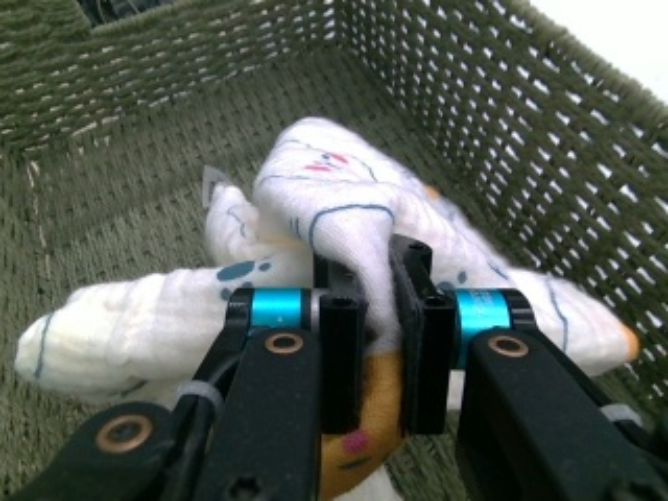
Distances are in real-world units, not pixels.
Report the point-to-point distance between the spot at pixel (301, 426) and the spot at pixel (343, 462). Answer in a sentence.

The segment joining the spot at pixel (301, 426) and the spot at pixel (343, 462) has a length of 1.3 inches.

If I'm looking through this camera, how far away is the spot at pixel (301, 426)? Answer in a sentence.

The camera sees the spot at pixel (301, 426) at a depth of 2.1 inches.

Does the spot at pixel (412, 312) sit beyond the 1.4 inches mark from the camera? True or false?

True

Need depth of the spot at pixel (522, 101) from the camera. Answer in a sentence.

Relative to the camera, the spot at pixel (522, 101) sits at a depth of 7.9 inches.

Give the depth of the spot at pixel (343, 462) relative to the camera. Answer in a sentence.

The estimated depth of the spot at pixel (343, 462) from the camera is 3.2 inches.

Give me the range from the camera to the spot at pixel (541, 236). Answer in a sentence.

The photo places the spot at pixel (541, 236) at a depth of 8.9 inches.

What's the camera depth reading for the spot at pixel (568, 128)? Answer in a sentence.

From the viewpoint of this photo, the spot at pixel (568, 128) is 7.2 inches away.

